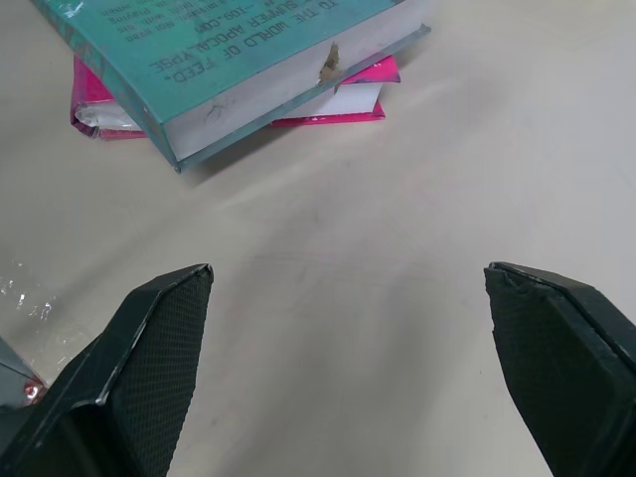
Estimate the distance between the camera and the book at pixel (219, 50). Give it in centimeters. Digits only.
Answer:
16.3
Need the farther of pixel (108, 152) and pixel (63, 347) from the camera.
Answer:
pixel (108, 152)
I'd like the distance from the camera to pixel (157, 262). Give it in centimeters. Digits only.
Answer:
16.3
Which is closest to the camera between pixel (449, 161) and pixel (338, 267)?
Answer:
pixel (338, 267)
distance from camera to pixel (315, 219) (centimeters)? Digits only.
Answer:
18.3
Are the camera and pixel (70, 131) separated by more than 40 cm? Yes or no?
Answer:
No
